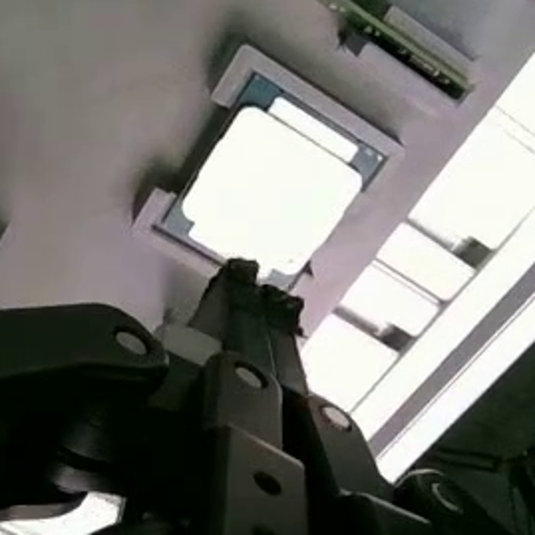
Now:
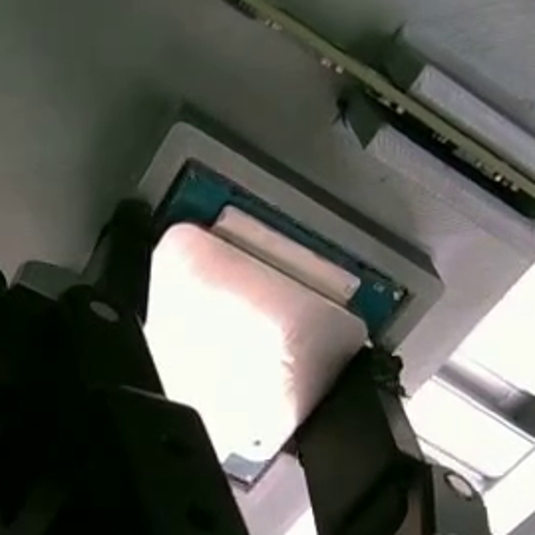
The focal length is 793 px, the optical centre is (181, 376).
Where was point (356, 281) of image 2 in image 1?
[355, 148]
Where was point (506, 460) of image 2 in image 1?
[454, 286]
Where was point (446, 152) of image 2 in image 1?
[405, 59]
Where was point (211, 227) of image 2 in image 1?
[267, 110]
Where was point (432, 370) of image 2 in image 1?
[401, 219]
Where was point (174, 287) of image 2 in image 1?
[242, 146]
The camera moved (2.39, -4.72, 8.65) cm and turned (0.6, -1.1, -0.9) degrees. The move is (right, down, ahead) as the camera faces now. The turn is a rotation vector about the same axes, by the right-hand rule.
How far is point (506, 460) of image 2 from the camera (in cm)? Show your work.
Same point in image 1: (454, 286)
Lens distortion: small
With the camera's turn undone = (454, 286) rotated by (-0.6, 1.1, 0.9) degrees = (472, 298)
Shift in y = 298 - 460 = -162 px
Pixels from centre = 298 - 376 = -78 px
Depth = (focal length · move down - pixels from centre · move ahead) / shift = (793 · (-4.72) - (-78) · 8.65) / (-162) = (-3742.96 - (-674.7)) / (-162) = -3068.26 / (-162) = 18.9 cm
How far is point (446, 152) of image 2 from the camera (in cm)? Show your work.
Same point in image 1: (405, 59)
Lens distortion: small
With the camera's turn undone = (405, 59) rotated by (-0.6, 1.1, 0.9) degrees = (425, 70)
Shift in y = 70 - 152 = -82 px
Pixels from centre = 70 - 376 = -306 px
Depth = (focal length · move down - pixels from centre · move ahead) / shift = (793 · (-4.72) - (-306) · 8.65) / (-82) = (-3742.96 - (-2646.9)) / (-82) = -1096.06 / (-82) = 13.4 cm
